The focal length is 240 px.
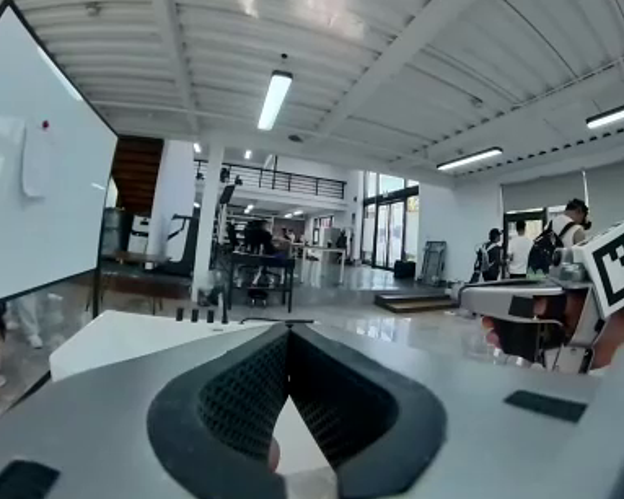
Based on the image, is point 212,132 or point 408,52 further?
point 212,132

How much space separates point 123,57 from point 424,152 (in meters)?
4.850

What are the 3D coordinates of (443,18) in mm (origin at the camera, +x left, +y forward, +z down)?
(-981, 1170, -1545)

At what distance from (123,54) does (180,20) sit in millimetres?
971

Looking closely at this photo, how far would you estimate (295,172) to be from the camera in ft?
18.736

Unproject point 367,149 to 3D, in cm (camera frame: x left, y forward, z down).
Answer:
(-107.1, 435.1, -185.2)

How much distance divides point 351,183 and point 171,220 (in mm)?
4235

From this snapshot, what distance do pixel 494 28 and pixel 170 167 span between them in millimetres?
4859

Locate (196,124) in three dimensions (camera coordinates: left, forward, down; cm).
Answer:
(182.6, 330.9, -193.4)

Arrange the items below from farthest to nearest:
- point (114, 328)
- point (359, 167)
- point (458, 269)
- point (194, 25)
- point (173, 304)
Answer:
point (458, 269) → point (359, 167) → point (173, 304) → point (194, 25) → point (114, 328)

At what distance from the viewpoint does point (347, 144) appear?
4.297 m

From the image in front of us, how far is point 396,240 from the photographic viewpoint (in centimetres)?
588.8

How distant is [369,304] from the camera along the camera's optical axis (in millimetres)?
5051

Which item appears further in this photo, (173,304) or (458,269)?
(458,269)

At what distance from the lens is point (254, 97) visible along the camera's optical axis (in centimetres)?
275.6

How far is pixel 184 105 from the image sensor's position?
2.588 m

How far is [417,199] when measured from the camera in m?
5.848

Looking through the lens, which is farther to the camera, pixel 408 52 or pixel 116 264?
pixel 116 264

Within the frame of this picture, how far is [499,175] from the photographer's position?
4.499m

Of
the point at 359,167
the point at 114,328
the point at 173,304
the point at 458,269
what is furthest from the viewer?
the point at 458,269

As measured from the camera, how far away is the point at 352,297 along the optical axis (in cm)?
493.2

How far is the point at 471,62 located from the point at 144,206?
639.2 cm

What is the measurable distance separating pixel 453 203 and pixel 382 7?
5.109 metres
